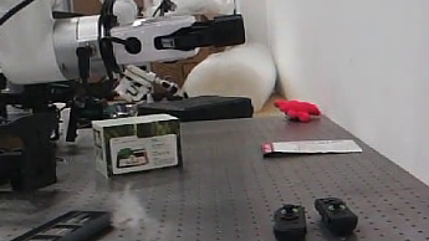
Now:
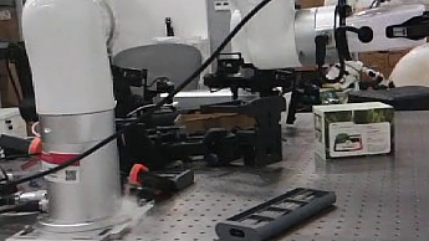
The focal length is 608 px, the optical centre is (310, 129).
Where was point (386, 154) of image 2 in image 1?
[173, 167]
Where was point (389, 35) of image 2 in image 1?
[158, 46]
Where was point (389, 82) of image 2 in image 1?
[183, 93]
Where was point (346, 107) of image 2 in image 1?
[128, 121]
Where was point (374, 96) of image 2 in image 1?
[165, 107]
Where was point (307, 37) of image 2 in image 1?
[68, 49]
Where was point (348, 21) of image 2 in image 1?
[114, 32]
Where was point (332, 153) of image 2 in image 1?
[115, 170]
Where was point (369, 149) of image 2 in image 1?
[156, 163]
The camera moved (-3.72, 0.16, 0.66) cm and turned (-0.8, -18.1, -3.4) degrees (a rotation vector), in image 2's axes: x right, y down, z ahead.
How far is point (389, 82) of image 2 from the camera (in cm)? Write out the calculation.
Same point in image 1: (183, 93)
Lens distortion: small
With the camera's turn undone = (183, 93) rotated by (0.8, 18.1, 3.4) degrees = (380, 83)
Shift in x = 380 - 389 = -9 px, too small to triangulate
Estimated depth ≈ 231.9 cm
